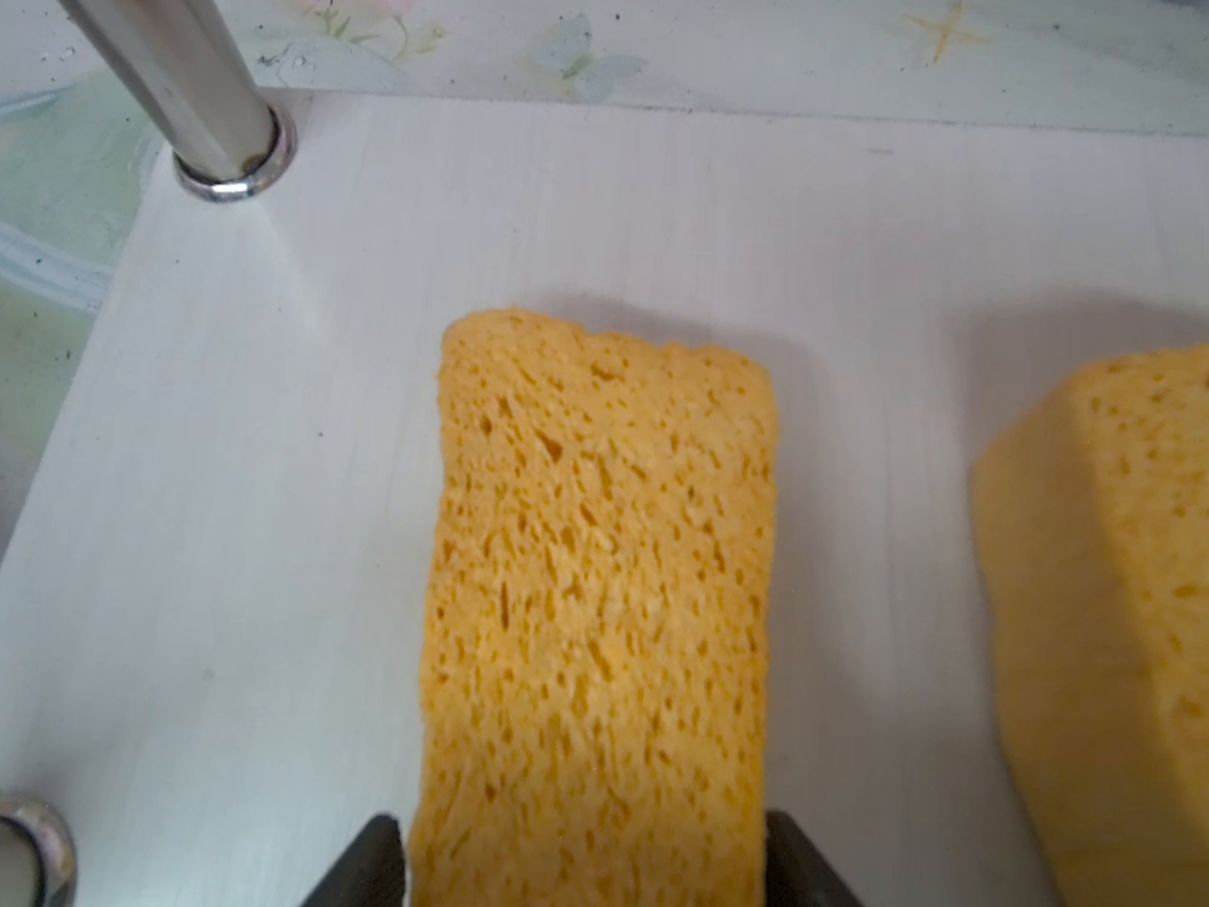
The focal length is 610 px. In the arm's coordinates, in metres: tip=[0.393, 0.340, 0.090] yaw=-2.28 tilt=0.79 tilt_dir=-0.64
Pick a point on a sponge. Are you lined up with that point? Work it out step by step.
Sponge: pixel (585, 850)
Where the gripper would land if lowered vertically: (570, 848)
Offset right in the picture: about 0.003 m
Offset up in the picture: about 0.003 m
Picture right, in the arm's axes = (cos(yaw), sin(yaw)) = (cos(-2.28), sin(-2.28)) = (-0.651, -0.759)
Picture up, in the arm's axes = (-sin(yaw), cos(yaw)) = (0.759, -0.651)
Move = offset right * picture right + offset up * picture up = 0.003 * (-0.651, -0.759) + 0.003 * (0.759, -0.651) = (0.000, -0.004) m
Goal = tip + move = (0.393, 0.340) + (0.000, -0.004) = (0.393, 0.336) m
Distance to move = sqrt(0.000^2 + (-0.004)^2) = 0.004 m
Lined up (within 0.02 m)? 0.004 < 0.02, so yes
